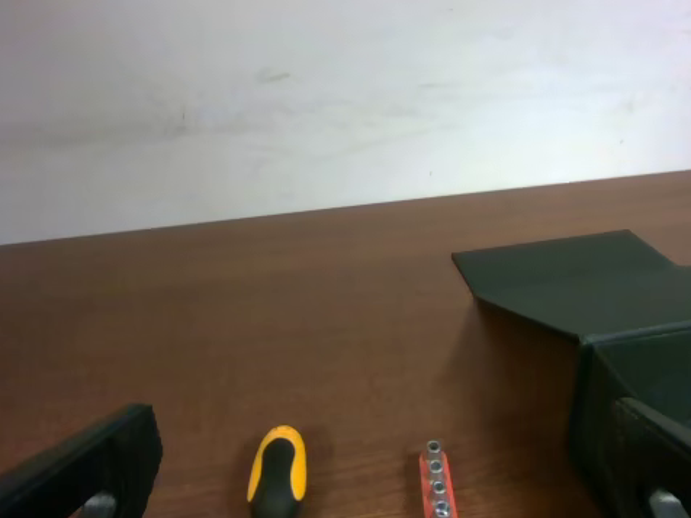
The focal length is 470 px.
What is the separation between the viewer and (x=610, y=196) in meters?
0.58

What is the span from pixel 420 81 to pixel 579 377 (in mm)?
415

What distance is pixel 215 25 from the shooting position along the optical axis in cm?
51.5

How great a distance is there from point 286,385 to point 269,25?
387mm

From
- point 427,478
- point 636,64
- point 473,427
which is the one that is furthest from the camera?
point 636,64

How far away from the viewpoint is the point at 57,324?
45.1 cm

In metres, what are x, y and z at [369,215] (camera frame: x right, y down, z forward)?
(0.031, -0.055, 0.594)

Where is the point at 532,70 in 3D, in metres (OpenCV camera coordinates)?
(0.227, -0.230, 0.554)

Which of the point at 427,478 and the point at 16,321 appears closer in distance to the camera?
the point at 427,478

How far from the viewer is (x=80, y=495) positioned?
76 millimetres

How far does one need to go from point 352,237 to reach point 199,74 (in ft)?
0.81

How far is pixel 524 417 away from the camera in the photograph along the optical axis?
0.30 metres

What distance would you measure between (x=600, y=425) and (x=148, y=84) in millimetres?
542

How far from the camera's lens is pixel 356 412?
0.32 m

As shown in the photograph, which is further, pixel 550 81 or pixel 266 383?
pixel 550 81

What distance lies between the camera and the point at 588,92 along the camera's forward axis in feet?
1.87

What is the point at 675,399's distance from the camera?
257 millimetres

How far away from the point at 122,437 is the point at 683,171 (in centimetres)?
76.2

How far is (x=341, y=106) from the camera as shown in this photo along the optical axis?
0.56 m

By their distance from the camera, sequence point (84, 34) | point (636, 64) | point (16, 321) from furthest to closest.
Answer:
point (636, 64)
point (84, 34)
point (16, 321)

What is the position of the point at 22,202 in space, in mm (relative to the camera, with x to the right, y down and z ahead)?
(-383, -67, 591)

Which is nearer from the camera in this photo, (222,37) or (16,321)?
(16,321)

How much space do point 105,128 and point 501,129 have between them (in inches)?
18.62
